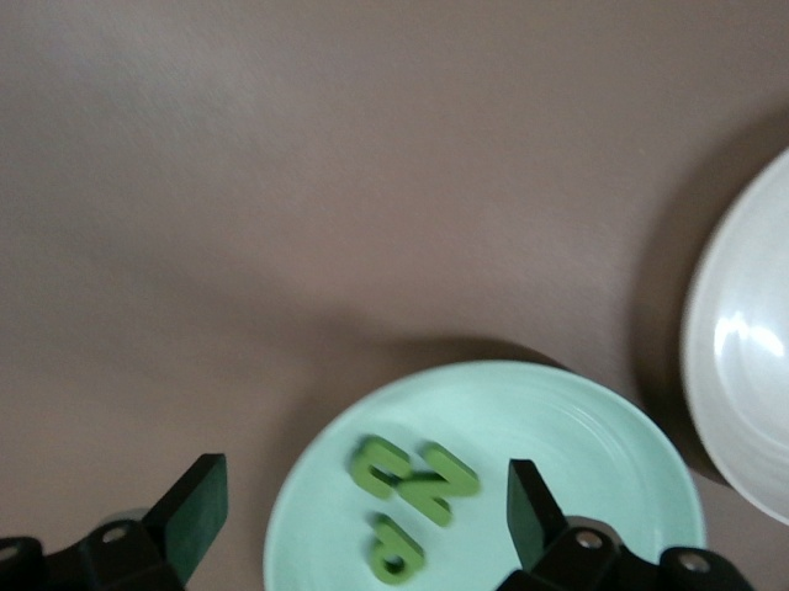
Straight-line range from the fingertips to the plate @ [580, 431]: 111 millimeters.
